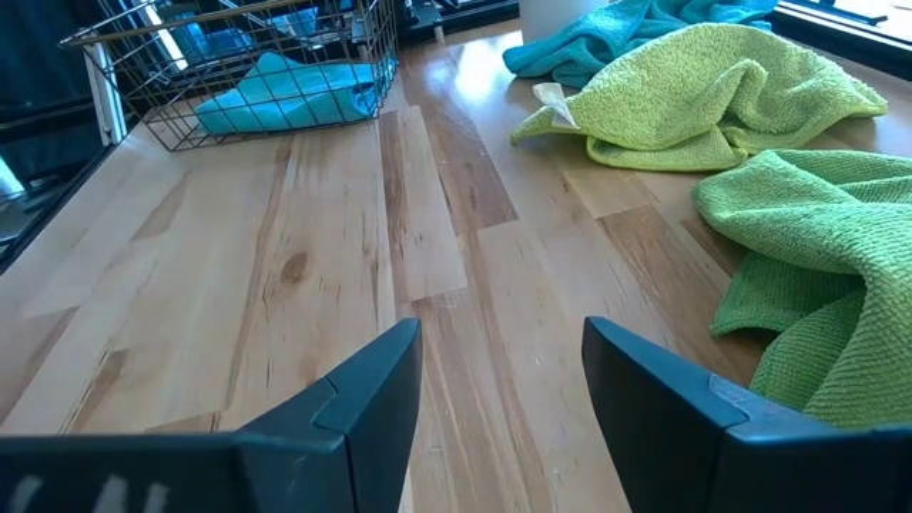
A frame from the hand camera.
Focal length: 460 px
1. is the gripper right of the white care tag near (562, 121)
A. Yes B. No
B
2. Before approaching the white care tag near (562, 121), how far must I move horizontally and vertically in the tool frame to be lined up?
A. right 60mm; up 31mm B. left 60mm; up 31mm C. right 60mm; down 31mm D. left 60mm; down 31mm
A
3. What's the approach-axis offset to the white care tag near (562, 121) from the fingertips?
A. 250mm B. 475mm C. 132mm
A
